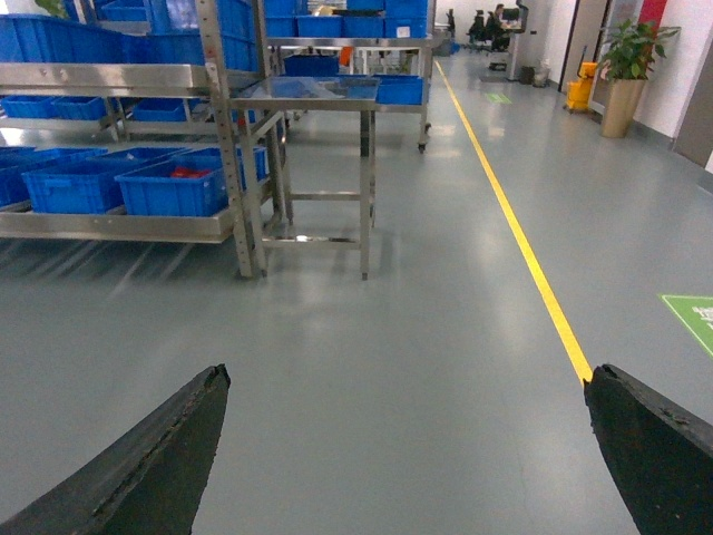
### I want to know how far the surface at (230, 29) is from the camera.
About 1.87m.

### The surface at (67, 71) or the surface at (202, 166), which one's closer?
The surface at (67, 71).

### What distance is the surface at (163, 55) from the camera at?
About 1.88m.

### what is distance between the surface at (230, 29) and the surface at (67, 71)
About 0.69m.

### How far from the camera would you say the surface at (265, 83) is?
About 2.03m.

### The surface at (226, 350) — depth?
About 1.61m.

